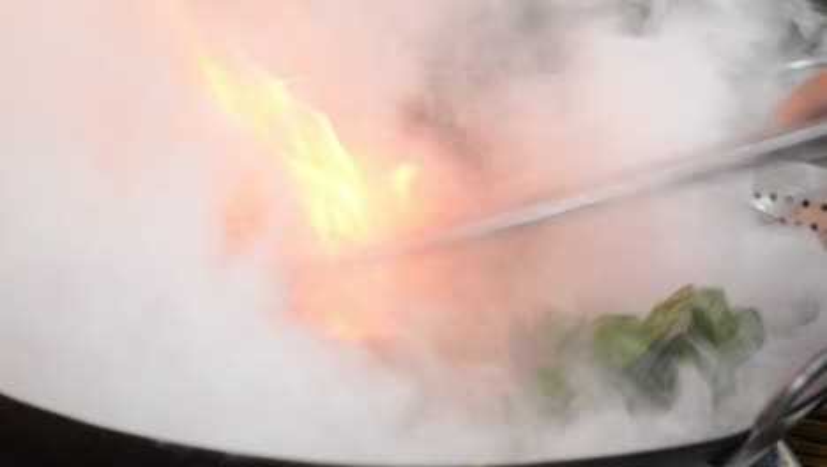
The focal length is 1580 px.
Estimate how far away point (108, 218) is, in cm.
93.1
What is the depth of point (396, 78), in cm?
96.7
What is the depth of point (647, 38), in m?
0.993
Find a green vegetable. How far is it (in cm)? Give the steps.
Pixel: (658, 349)
Edge pixels: (536, 379), (762, 324)
Apparent size = √((762 - 536)² + (379 - 324)²) = 233 px
Physical size ≈ 13.0 cm
Depth = focal length × physical size / apparent size = 1580 × 13.0 / 233 = 88.2 cm
